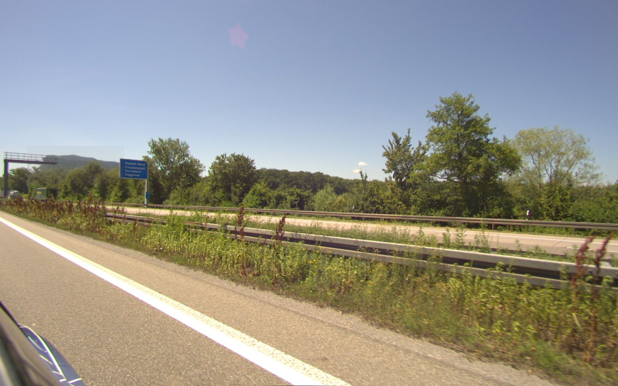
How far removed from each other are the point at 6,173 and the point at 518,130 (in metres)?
66.4

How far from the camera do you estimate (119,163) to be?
59.0 m

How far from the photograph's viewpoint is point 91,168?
183 feet

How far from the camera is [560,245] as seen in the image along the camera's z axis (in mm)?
12060

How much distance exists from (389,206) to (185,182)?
44.6m

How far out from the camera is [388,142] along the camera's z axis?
31.7 m

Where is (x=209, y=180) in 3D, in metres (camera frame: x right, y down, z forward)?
(-14.68, -1.76, 49.77)

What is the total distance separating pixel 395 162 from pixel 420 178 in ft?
15.5

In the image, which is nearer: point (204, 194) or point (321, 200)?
point (321, 200)

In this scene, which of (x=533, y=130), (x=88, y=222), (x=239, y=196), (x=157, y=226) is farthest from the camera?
(x=239, y=196)

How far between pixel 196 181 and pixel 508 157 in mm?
53856

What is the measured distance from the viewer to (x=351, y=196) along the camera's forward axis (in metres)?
31.5

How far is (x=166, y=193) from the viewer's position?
62.7m

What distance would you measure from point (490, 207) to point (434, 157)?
5.06 m

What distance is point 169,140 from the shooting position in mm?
63834

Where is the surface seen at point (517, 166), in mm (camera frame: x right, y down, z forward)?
(14930, -1751, 22519)

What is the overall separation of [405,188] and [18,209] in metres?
34.6

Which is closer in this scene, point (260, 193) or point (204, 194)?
point (260, 193)

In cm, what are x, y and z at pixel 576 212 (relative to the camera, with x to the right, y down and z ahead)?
(1608, 118, 1898)

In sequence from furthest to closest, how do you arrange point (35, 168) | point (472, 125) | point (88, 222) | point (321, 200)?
1. point (35, 168)
2. point (321, 200)
3. point (472, 125)
4. point (88, 222)

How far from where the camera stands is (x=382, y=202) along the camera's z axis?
28716 millimetres

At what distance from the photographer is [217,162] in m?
48.3
